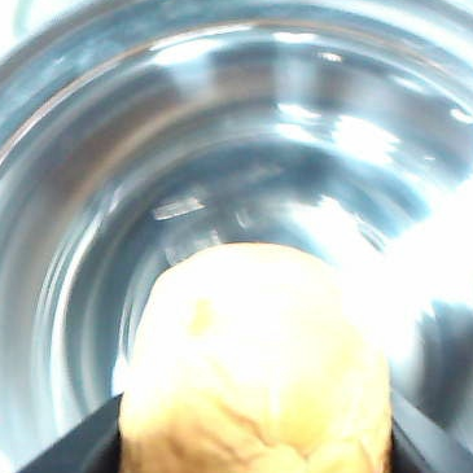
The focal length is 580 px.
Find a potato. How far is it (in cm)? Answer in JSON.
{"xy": [254, 406], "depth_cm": 9.1}
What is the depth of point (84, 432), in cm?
9.7
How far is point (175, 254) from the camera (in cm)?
25.8
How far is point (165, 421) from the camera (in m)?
0.095
